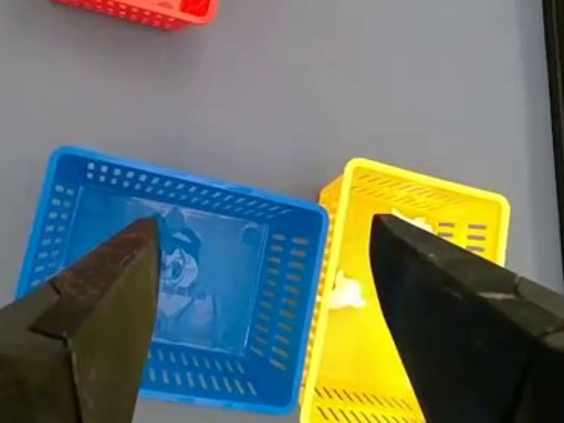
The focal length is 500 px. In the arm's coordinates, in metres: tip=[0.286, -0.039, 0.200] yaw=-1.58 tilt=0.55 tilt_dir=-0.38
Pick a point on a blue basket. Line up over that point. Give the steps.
Blue basket: at (173, 277)
Spot straight below the gripper: (161, 240)
Gap right in the image ≈ 0.007 m
Gap up in the image ≈ -0.022 m
Image right, in the arm's axes = (cos(yaw), sin(yaw)) = (cos(-1.58), sin(-1.58)) = (-0.009, -1.000)
Image up, in the arm's axes = (-sin(yaw), cos(yaw)) = (1.000, -0.009)
Move = gap right × image right + gap up × image up = 0.007 × (-0.009, -1.000) + (-0.022) × (1.000, -0.009) = (-0.022, -0.007) m
Target = tip + move = (0.286, -0.039) + (-0.022, -0.007) = (0.264, -0.046) m
Distance to move = √((-0.022)² + (-0.007)²) = 0.023 m
Lined up before moving (within 0.02 m)? 0.023 ≥ 0.02, so no
